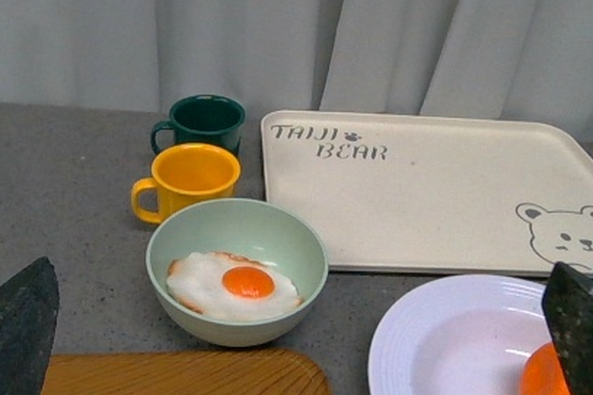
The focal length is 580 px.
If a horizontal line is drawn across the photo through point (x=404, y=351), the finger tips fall above it.
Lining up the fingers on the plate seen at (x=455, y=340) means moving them 6 inches right and 10 inches down.
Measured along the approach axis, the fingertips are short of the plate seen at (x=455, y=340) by 9 inches.
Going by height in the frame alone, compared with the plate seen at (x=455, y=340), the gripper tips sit higher.
